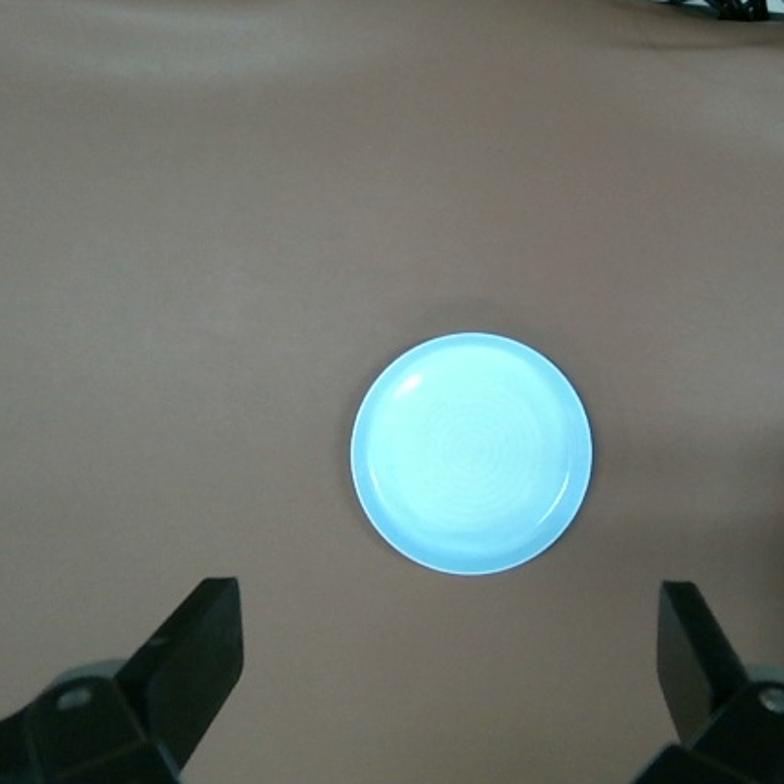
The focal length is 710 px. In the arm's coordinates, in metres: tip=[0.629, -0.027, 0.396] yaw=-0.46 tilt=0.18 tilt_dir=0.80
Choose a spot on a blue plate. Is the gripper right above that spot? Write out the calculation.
Blue plate: pixel (470, 452)
Going straight down, the gripper lands at: (454, 476)
Error right in the image ≈ 0.013 m
Error up in the image ≈ 0.019 m
Image right, in the arm's axes = (cos(yaw), sin(yaw)) = (cos(-0.46), sin(-0.46)) = (0.896, -0.444)
Image up, in the arm's axes = (-sin(yaw), cos(yaw)) = (0.444, 0.896)
Move = error right * image right + error up * image up = 0.013 * (0.896, -0.444) + 0.019 * (0.444, 0.896) = (0.020, 0.011) m
Target = tip + move = (0.629, -0.027) + (0.020, 0.011) = (0.649, -0.016) m
Length of the move = sqrt(0.020^2 + 0.011^2) = 0.023 m
Lined up (within 0.02 m)? 0.023 >= 0.02, so no
